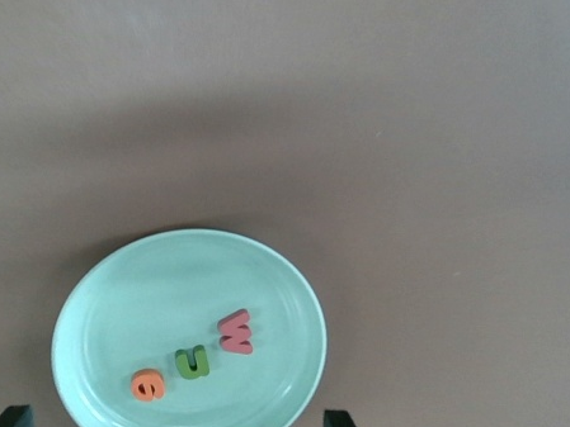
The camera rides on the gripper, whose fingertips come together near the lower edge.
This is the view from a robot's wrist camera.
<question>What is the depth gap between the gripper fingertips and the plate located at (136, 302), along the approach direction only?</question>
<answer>Along the gripper's pointing direction, the plate located at (136, 302) lies ahead of the fingertips by 0.197 m.</answer>
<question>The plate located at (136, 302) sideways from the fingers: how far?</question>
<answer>For the fingers to line up with the plate located at (136, 302), the hand should shift 0.045 m to the left.</answer>
